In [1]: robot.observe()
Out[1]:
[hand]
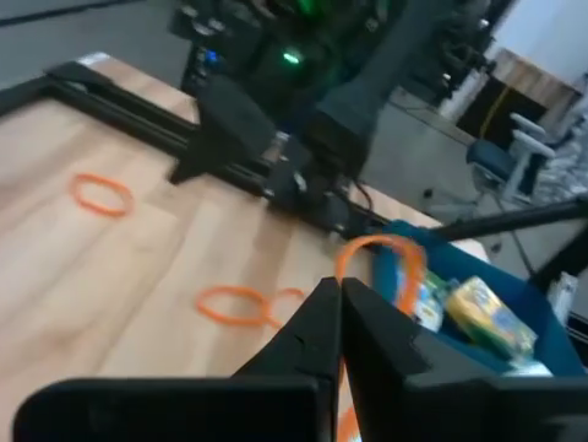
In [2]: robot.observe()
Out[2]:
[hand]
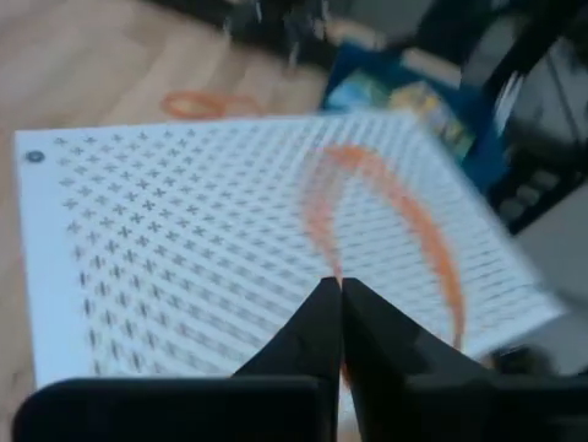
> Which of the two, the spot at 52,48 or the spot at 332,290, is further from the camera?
spot at 52,48
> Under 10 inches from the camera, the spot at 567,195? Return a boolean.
false
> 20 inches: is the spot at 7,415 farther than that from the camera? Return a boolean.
false
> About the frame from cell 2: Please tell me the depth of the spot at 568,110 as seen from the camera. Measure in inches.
103.4
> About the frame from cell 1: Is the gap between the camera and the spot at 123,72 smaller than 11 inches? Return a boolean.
false
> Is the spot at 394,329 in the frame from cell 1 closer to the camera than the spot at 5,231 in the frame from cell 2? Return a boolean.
true
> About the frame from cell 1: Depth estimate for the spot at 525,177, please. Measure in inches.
89.6
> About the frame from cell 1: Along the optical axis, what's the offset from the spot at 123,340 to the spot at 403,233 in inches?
8.5
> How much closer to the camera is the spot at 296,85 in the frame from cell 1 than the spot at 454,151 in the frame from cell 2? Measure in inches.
9.6
